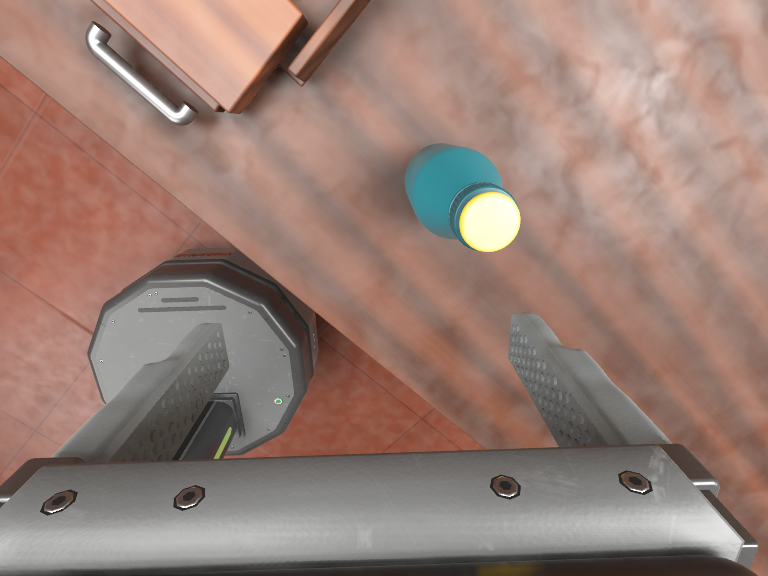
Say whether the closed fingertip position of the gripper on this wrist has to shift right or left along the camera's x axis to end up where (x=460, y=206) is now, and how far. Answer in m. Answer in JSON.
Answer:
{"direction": "right", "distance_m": 0.040}

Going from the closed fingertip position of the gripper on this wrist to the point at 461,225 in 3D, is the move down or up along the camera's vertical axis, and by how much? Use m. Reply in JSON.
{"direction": "up", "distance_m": 0.047}

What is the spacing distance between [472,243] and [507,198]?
0.077ft

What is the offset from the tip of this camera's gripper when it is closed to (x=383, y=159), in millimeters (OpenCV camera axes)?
(6, -123, 166)

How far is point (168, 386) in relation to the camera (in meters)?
0.12

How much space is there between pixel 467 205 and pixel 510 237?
0.92 inches

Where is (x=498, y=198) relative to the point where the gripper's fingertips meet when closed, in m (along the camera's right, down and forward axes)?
(0.054, -0.058, 0.010)

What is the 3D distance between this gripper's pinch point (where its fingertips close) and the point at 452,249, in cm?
21.0

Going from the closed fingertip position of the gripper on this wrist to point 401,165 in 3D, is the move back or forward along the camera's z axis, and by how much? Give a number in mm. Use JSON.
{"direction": "forward", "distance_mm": 167}

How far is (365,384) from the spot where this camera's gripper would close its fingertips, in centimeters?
118.1

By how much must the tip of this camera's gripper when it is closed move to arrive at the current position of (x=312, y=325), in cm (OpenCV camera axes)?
(-18.9, 8.2, 96.6)

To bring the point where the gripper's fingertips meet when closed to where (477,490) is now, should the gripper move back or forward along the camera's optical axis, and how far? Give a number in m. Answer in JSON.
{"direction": "back", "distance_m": 0.097}

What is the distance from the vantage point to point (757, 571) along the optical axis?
0.50 meters

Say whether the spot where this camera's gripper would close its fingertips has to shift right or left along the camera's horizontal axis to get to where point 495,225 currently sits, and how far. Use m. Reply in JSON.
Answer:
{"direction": "right", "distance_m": 0.054}

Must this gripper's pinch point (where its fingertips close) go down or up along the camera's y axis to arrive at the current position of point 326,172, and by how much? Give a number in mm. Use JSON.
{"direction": "up", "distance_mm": 113}

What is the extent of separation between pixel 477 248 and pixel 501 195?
2.4 centimetres

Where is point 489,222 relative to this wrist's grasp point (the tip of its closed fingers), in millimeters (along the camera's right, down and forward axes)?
(51, -48, 13)

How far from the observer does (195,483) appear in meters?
0.07

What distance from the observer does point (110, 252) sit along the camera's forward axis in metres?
1.15

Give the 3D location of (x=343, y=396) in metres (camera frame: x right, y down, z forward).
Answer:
(-0.130, 0.348, 1.323)
